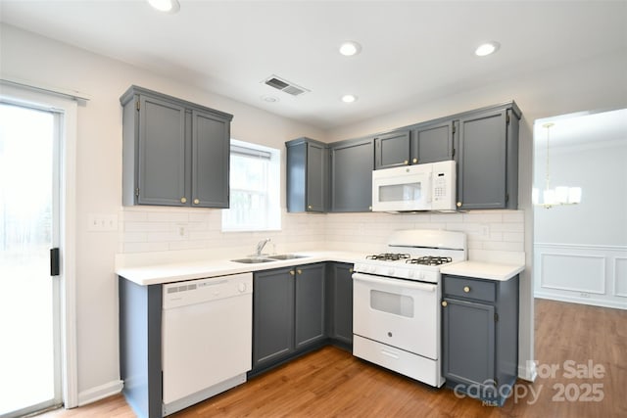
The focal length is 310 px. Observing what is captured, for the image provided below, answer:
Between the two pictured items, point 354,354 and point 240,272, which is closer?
point 240,272

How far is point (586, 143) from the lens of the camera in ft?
16.0

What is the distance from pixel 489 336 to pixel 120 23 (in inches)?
126

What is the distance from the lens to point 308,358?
294cm

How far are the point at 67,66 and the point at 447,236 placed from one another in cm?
337

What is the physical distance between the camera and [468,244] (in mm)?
2918

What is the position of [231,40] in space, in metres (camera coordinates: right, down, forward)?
(-0.56, -1.16, 2.13)

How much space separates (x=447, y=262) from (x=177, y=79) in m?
2.81

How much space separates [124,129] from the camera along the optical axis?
2.38m

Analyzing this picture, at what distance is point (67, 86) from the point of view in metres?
2.17

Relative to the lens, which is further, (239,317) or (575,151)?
(575,151)

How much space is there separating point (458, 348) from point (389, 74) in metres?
2.25

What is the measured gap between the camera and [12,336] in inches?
80.7

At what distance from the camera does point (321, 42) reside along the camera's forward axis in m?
2.16

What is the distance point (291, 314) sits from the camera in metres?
2.82

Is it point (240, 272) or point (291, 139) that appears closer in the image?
point (240, 272)

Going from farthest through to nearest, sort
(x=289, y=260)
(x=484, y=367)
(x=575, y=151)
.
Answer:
1. (x=575, y=151)
2. (x=289, y=260)
3. (x=484, y=367)

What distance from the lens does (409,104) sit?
3295 millimetres

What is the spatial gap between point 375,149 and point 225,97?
5.34 ft

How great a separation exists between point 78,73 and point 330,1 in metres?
1.85

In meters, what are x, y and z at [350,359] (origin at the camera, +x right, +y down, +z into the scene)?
(0.35, 1.42, 2.93)

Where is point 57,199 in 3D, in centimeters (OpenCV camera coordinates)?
(-180, -7, 219)

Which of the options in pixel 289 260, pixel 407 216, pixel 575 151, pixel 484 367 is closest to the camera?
pixel 484 367
